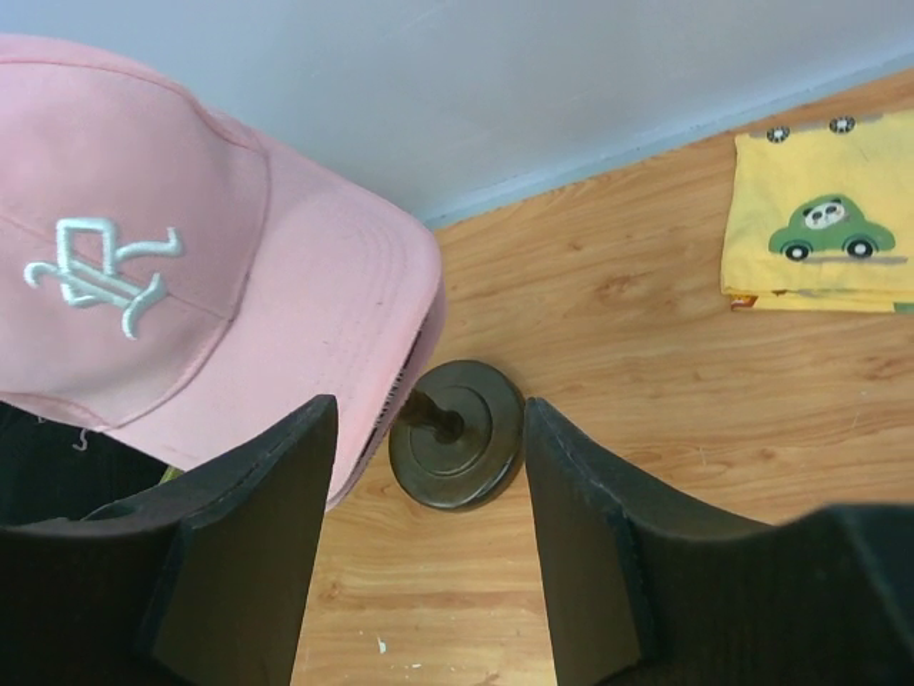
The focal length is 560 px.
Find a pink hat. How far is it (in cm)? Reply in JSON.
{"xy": [202, 282], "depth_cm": 21.8}
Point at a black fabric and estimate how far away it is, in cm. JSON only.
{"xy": [62, 470], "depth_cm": 49.6}
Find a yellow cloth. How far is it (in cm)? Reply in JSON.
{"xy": [823, 192], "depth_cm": 48.3}
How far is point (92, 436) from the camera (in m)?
0.50
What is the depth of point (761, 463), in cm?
43.3
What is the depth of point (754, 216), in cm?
50.7
